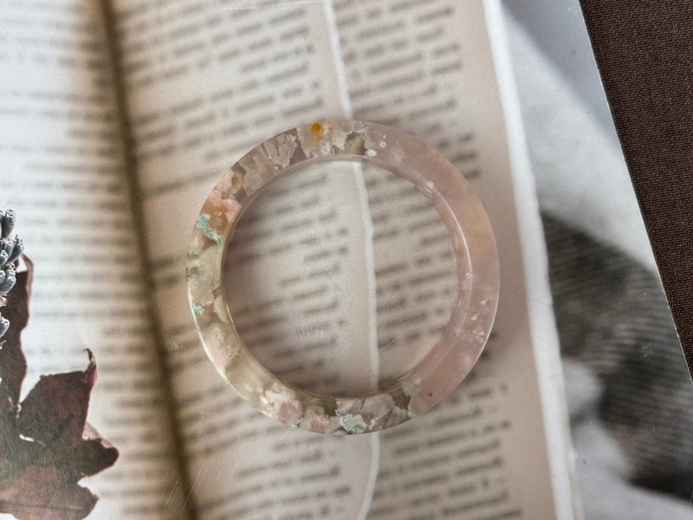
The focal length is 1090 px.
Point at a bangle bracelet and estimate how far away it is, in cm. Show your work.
Location: (464, 303)
Edges: (275, 137), (415, 415)
Size in pixels = √((415 - 275)² + (415 - 137)²) = 311 px
Actual size ≈ 7.4 cm
Distance = focal length · actual size / size in pixels = 1090 · 7.4 / 311 = 25.9 cm
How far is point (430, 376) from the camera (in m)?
0.258
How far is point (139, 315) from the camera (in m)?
0.267
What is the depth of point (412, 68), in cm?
26.9
